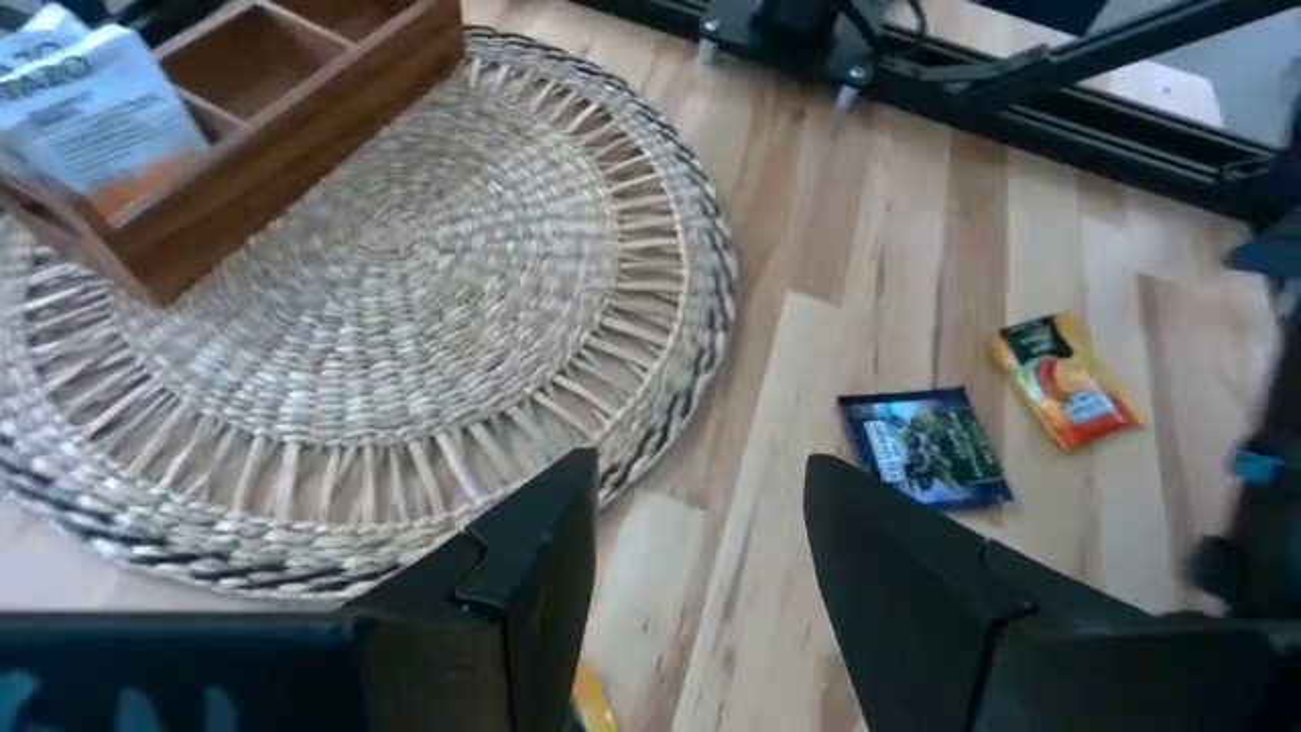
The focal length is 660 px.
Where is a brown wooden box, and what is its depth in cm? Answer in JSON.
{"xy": [350, 59], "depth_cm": 34.8}
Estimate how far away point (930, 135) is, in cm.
47.1
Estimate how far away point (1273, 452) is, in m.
0.219
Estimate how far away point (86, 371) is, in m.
0.289
